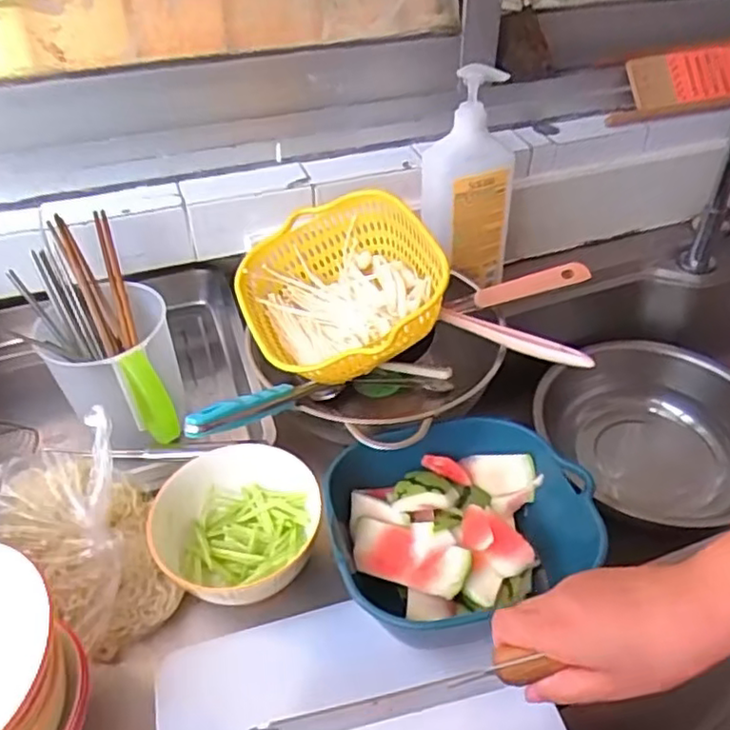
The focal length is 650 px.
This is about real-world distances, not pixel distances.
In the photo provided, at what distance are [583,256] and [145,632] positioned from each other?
2.586 feet

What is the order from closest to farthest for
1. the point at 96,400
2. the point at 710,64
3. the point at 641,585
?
the point at 641,585
the point at 96,400
the point at 710,64

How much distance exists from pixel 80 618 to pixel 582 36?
940mm

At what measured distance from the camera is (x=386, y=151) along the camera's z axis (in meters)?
0.85

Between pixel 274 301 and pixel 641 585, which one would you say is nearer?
pixel 641 585

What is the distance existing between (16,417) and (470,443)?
57.0 cm

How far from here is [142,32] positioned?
719mm

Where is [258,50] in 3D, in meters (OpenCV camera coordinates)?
(-0.120, -0.354, 0.737)

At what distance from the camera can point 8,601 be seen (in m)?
0.44

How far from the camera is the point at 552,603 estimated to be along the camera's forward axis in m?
0.40

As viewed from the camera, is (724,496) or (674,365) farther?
(674,365)

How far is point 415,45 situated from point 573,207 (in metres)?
0.32

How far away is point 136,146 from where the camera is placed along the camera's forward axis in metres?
0.74

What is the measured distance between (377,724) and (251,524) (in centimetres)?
20.0

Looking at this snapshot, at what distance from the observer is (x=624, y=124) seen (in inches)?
35.87

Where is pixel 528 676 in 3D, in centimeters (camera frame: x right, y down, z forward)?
(10.1, 19.2, 40.3)

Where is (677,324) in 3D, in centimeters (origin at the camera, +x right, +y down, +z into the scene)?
(48.2, -6.3, 100.5)

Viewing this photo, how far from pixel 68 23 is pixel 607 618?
0.71 meters

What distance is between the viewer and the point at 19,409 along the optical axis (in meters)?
0.82

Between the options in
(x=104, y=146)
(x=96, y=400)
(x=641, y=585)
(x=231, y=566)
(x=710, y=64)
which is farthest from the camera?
(x=710, y=64)

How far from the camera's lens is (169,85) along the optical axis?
0.71 meters

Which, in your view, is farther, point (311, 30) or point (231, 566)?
point (311, 30)

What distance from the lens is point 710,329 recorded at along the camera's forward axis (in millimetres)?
1023
